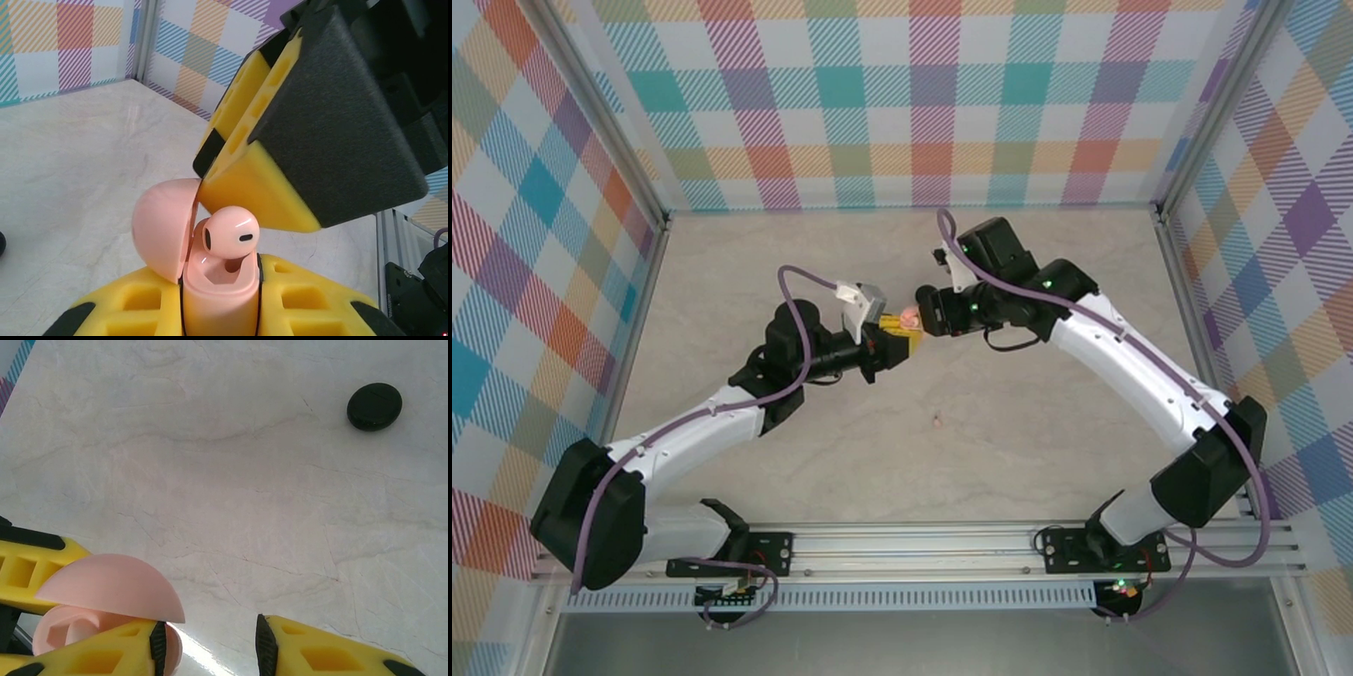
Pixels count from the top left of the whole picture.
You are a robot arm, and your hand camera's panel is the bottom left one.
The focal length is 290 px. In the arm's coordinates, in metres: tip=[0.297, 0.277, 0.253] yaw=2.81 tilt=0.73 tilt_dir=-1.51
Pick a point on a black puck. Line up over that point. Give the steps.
Black puck: pixel (374, 407)
Spot straight below the gripper: (283, 594)
Error right in the picture ≈ 0.105 m
Error up in the picture ≈ 0.184 m
Picture right, in the arm's axes = (cos(yaw), sin(yaw)) = (cos(2.81), sin(2.81)) = (-0.946, 0.326)
Picture up, in the arm's axes = (-sin(yaw), cos(yaw)) = (-0.326, -0.946)
Move = error right × picture right + error up × picture up = 0.105 × (-0.946, 0.326) + 0.184 × (-0.326, -0.946) = (-0.159, -0.140) m
Target = tip + move = (0.297, 0.277) + (-0.159, -0.140) = (0.138, 0.137) m
Length of the move = √((-0.159)² + (-0.140)²) = 0.212 m
Already lined up (within 0.02 m)? 0.212 ≥ 0.02, so no
